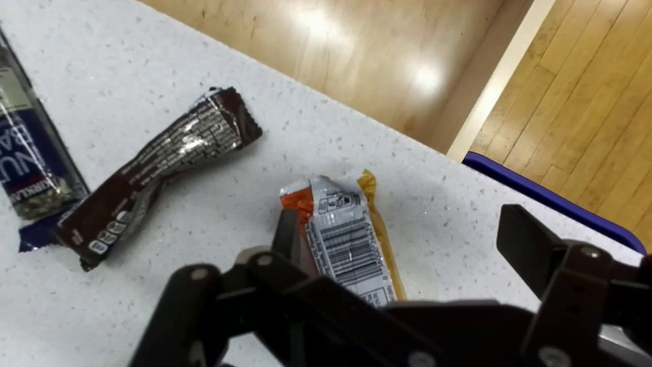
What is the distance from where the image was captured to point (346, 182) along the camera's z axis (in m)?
0.190

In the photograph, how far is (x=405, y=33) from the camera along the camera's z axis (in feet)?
1.099

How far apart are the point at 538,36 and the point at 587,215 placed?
2.014ft

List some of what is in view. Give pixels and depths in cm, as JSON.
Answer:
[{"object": "little snack", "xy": [349, 250], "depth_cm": 18.6}]

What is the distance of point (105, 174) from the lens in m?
0.215

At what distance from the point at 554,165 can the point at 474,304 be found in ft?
3.604

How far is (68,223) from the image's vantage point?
193 mm

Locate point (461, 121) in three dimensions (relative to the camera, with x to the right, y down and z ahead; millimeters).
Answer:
(94, -41, 266)

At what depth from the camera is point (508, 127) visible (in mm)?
1015

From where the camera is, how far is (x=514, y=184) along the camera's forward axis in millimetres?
550

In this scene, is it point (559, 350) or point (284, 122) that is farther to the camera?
point (284, 122)

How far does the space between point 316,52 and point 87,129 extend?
203 mm

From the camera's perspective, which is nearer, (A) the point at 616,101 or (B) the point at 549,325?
(B) the point at 549,325

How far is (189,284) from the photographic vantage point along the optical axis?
101mm

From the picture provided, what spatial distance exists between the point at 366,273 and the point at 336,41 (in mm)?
232

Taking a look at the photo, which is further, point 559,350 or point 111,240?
point 111,240

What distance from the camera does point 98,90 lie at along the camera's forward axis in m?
0.207

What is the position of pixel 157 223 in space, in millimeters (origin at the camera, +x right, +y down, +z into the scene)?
(-101, 26, 218)
